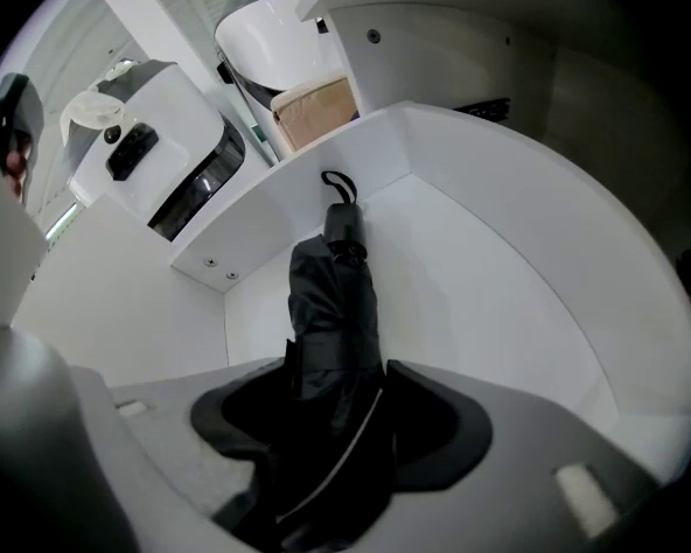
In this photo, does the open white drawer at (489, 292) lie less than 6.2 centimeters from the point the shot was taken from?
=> no
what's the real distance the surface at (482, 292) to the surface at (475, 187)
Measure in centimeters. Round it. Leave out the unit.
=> 8
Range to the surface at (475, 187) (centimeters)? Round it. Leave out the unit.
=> 12
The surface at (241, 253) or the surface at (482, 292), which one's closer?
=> surface at (482, 292)
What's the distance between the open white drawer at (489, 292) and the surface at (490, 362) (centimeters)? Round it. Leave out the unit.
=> 5
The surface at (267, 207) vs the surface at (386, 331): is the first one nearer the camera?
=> no
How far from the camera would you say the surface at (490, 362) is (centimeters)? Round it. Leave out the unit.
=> 10
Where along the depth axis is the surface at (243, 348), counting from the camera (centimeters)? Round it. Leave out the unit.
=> 17
